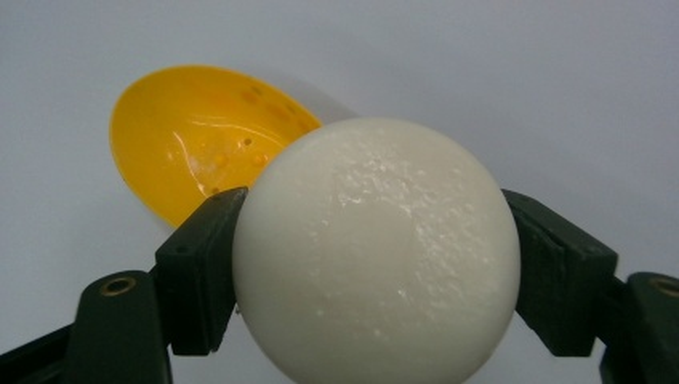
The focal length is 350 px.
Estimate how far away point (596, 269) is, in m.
0.066
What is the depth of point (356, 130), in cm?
8.1
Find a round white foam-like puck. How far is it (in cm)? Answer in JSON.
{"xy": [375, 242], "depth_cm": 7.3}
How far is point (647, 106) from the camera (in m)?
0.193
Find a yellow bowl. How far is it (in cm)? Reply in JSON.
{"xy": [204, 122], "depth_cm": 18.0}
